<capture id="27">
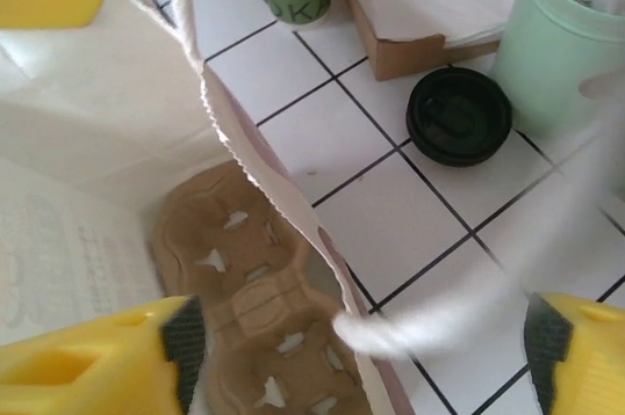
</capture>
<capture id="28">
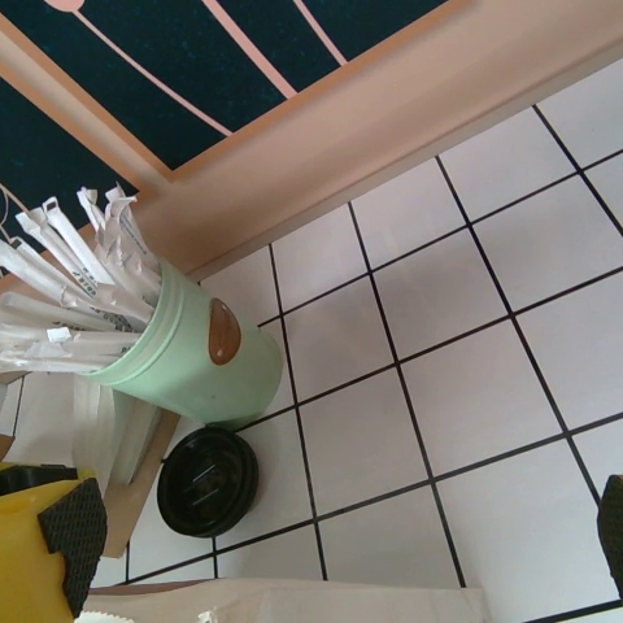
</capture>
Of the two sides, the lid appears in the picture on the left.
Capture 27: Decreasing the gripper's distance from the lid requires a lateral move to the right.
